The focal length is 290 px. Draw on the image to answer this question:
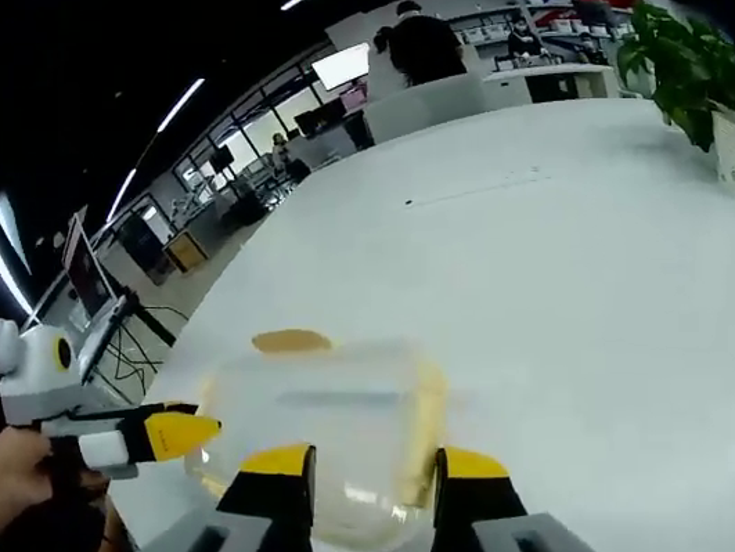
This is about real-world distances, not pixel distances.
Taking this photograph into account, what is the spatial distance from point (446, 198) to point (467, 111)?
0.647 metres

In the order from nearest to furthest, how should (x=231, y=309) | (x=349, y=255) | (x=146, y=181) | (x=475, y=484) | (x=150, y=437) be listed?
1. (x=475, y=484)
2. (x=150, y=437)
3. (x=349, y=255)
4. (x=231, y=309)
5. (x=146, y=181)

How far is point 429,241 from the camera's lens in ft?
1.120

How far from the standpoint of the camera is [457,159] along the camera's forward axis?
0.529m

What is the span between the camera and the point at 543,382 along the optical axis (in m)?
0.155

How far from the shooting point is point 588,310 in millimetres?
173

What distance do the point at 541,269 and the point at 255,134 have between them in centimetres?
576.7

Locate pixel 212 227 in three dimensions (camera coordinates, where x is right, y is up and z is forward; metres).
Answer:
(-2.432, 0.819, 4.109)

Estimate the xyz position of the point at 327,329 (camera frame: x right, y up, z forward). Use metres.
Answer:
(-0.042, -0.056, 0.301)

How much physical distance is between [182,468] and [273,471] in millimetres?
283

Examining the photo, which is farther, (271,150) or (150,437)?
(271,150)

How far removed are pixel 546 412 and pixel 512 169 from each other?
15.14 inches

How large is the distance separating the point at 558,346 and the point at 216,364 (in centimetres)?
40.2

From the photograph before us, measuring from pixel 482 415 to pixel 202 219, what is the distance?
473.2 centimetres

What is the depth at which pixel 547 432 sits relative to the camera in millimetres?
129

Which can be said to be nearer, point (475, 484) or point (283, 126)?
point (475, 484)

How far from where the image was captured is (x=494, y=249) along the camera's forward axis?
27.6cm

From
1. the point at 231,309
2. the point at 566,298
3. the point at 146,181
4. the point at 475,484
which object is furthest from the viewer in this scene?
the point at 146,181

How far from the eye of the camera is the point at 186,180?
16.114ft

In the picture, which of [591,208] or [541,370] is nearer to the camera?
[541,370]

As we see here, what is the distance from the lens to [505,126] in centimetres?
60.8

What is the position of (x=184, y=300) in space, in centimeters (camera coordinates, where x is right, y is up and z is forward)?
(-227.5, -25.3, 311.7)

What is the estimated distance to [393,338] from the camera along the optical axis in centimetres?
24.8
